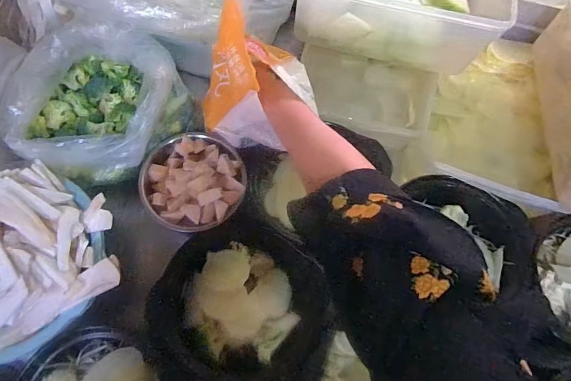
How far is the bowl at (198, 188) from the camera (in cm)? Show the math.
Opposite edges: (138, 181), (246, 181)
Actual size ≈ 14.3 cm
Size in the image = 246 - 138 = 108 px
Focal length ≈ 370 px
Depth = focal length · actual size / size in the image = 370 · 14.3 / 108 = 49.0 cm
